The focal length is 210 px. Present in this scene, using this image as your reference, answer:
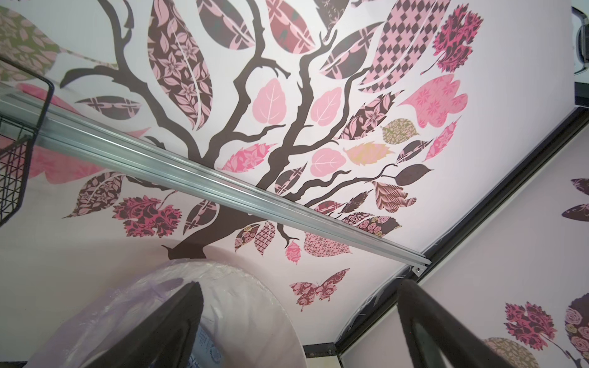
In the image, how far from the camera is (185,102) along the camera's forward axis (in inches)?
9.78

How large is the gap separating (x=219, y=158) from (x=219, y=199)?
5.7cm

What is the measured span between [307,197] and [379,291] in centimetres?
53.3

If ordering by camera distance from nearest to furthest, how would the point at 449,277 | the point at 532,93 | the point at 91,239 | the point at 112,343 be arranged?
the point at 112,343 < the point at 91,239 < the point at 532,93 < the point at 449,277

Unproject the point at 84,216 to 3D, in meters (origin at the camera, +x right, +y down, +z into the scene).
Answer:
(-0.286, 0.041, 0.291)

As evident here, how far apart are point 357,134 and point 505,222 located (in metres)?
0.530

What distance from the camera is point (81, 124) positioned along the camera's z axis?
210mm

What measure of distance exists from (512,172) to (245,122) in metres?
0.707

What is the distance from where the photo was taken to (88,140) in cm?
20.9

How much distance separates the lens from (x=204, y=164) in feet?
0.980

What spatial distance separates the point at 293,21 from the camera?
0.233 metres

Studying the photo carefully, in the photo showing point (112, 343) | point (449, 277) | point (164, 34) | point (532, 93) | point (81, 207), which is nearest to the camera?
point (164, 34)

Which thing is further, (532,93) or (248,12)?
(532,93)

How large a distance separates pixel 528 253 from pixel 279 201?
2.050 ft

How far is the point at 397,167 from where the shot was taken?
16.38 inches

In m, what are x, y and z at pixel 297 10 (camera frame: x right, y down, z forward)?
(0.003, -0.184, 0.228)

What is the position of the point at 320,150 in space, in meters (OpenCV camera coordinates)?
(0.043, -0.053, 0.342)

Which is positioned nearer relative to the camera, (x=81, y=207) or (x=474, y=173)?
(x=81, y=207)

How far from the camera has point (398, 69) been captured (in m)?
0.302

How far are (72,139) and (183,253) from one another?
9.34 inches

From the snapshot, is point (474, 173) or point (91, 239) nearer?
point (91, 239)

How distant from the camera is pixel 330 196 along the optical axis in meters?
0.410

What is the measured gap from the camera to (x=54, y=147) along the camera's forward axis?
0.658ft
